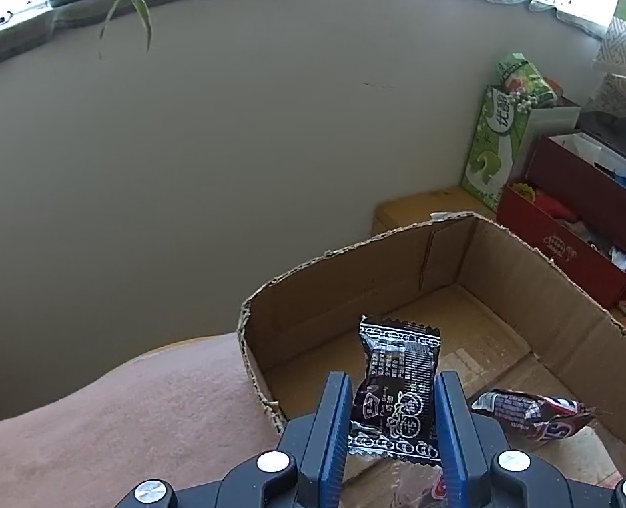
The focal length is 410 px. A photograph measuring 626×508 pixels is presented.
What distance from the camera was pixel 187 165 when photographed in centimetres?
57.4

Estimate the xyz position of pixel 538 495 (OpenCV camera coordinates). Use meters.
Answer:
(0.040, 0.045, 0.058)

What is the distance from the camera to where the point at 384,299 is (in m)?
0.255

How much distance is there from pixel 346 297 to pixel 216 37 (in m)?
0.422

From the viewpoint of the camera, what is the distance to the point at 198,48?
0.477 meters

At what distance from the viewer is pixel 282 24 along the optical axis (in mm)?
503

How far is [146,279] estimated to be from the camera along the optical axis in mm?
656

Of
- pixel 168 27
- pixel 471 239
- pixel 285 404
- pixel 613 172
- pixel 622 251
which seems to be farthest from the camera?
pixel 613 172

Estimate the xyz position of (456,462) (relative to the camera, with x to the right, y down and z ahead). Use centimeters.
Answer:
(2.8, 4.4, 7.4)

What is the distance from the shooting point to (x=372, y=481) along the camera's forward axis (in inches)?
7.03

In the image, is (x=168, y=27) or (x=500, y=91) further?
(x=500, y=91)

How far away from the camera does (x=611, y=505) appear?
0.053 m

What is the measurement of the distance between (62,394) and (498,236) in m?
0.846

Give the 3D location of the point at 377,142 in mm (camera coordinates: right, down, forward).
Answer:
(108, -198, 700)

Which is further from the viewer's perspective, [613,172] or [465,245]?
[613,172]

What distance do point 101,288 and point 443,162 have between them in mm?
688

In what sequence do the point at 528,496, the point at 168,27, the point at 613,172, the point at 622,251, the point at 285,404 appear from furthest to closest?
the point at 613,172 → the point at 622,251 → the point at 168,27 → the point at 285,404 → the point at 528,496

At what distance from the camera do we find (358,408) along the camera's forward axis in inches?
4.65

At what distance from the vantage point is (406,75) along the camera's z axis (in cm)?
63.2

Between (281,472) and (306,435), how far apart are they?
16mm

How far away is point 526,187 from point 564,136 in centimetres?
14.7

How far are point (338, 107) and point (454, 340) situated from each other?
47.9cm
